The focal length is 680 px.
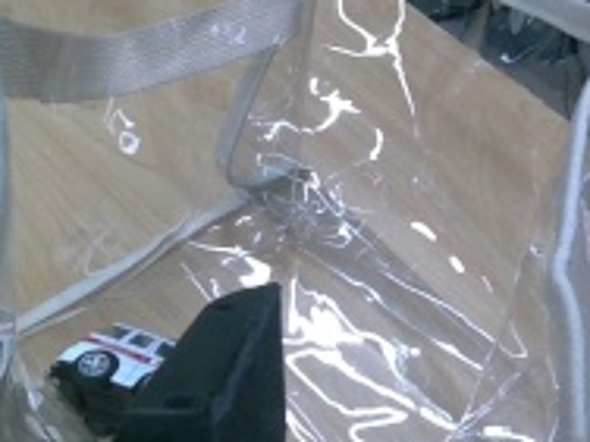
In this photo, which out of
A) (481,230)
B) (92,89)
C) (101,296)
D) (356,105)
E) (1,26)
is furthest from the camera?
(356,105)

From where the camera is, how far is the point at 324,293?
1.164 feet

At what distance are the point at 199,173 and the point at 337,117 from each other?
0.091 m

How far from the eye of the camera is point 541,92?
45.0 cm

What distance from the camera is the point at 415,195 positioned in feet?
1.295

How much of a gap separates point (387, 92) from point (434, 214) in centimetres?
10.1

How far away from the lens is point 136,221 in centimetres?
38.2

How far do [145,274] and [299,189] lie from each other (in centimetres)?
9.5

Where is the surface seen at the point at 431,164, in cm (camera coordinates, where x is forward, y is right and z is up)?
(41.1, 8.3, 3.4)

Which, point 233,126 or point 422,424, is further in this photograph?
point 233,126

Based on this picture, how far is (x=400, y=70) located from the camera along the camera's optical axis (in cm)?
46.0

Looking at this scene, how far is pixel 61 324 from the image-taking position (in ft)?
1.120

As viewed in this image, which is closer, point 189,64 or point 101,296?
point 189,64

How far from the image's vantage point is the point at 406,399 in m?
0.316

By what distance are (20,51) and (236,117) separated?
0.462ft

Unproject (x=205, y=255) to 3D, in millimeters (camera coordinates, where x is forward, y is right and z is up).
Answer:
(367, -45, -19)

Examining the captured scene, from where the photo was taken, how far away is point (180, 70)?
30.4 centimetres

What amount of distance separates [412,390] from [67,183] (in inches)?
8.64

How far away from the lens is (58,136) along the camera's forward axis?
0.422 m

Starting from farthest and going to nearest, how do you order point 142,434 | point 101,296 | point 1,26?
point 101,296
point 1,26
point 142,434

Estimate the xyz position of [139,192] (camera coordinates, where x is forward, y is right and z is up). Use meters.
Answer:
(0.395, -0.083, 0.014)

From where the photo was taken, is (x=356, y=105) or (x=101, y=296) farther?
(x=356, y=105)
